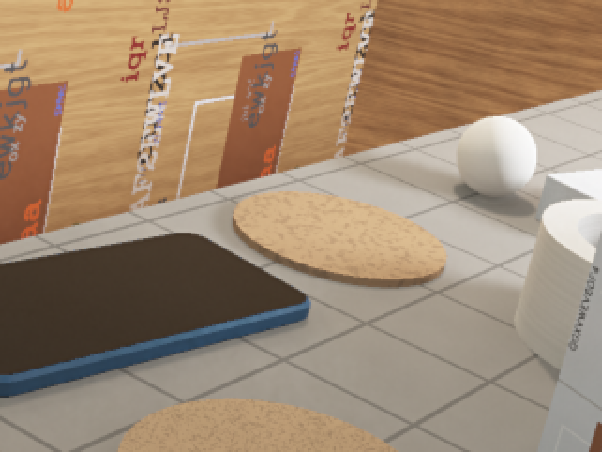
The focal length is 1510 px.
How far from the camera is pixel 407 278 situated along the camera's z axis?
65.8 centimetres

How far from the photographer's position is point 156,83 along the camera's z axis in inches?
47.68

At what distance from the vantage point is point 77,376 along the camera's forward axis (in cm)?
51.6

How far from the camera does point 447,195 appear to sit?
31.11 inches

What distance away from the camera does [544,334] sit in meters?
0.61
